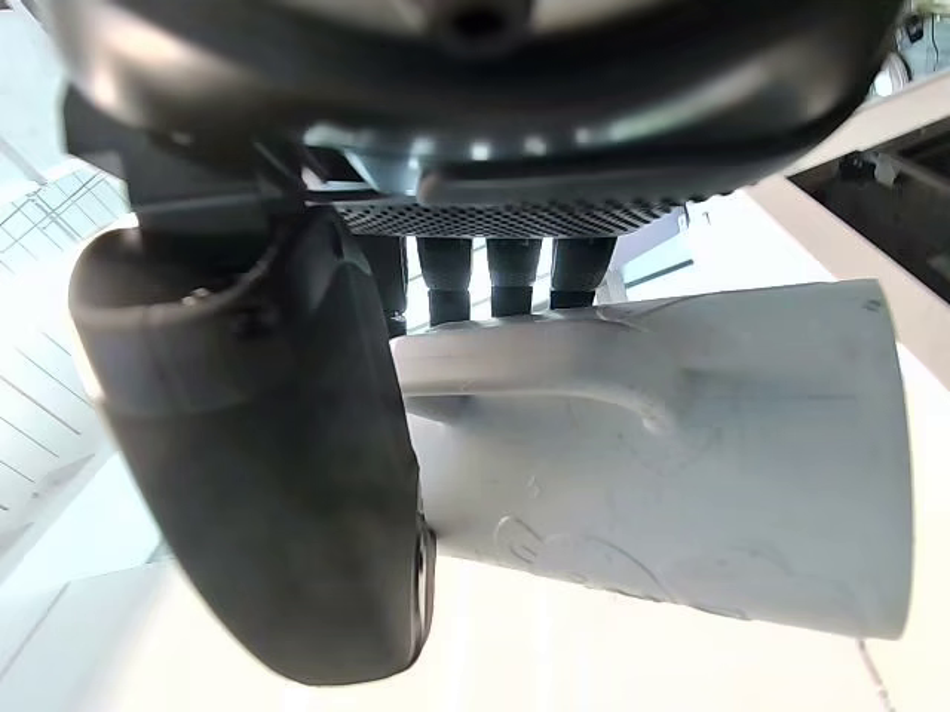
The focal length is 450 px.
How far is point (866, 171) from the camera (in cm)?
49.2
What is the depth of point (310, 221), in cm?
5.0
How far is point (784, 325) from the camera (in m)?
0.079
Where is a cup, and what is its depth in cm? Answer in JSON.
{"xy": [667, 445], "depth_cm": 8.4}
